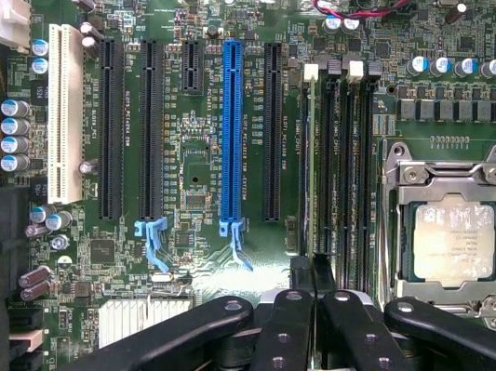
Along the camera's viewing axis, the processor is 0.19m out.
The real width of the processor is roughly 0.04m.
